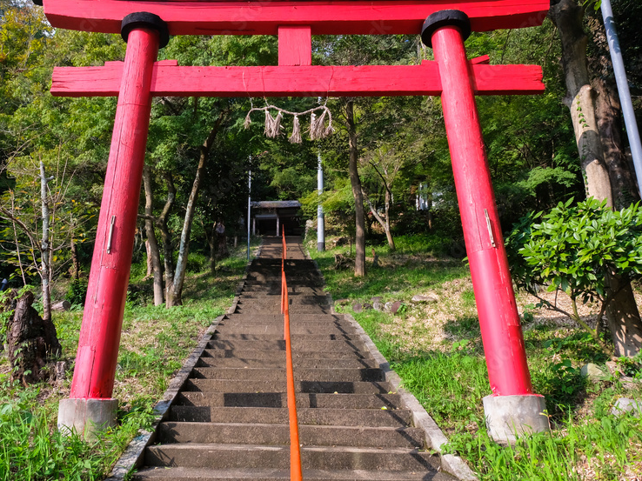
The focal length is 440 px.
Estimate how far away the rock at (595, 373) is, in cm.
429.3
